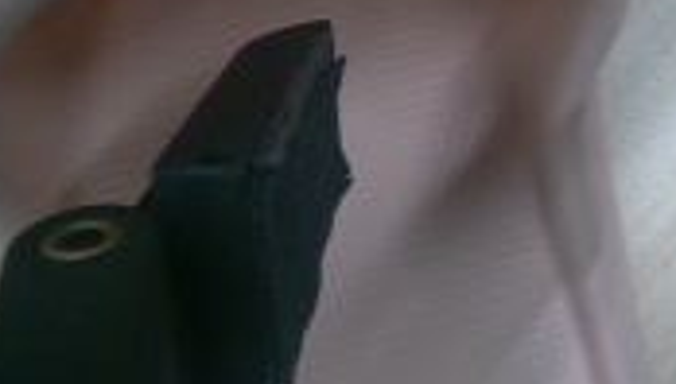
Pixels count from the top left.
The pink slipper seen at (440,288): less than 7 cm from camera? True or false?
Answer:
false
Say the depth of pixel (530,195). Answer in cm.
Answer:
approximately 15.4 cm
Estimate the camera's range to pixel (122,110). Answer in cm.
Answer:
approximately 15.6 cm
please estimate depth for pixel (619,199)
Answer in cm.
Answer:
approximately 15.3 cm
Tell me how far into the scene pixel (553,13) sits, measured from the camera. Answer in cm.
Answer:
approximately 15.1 cm
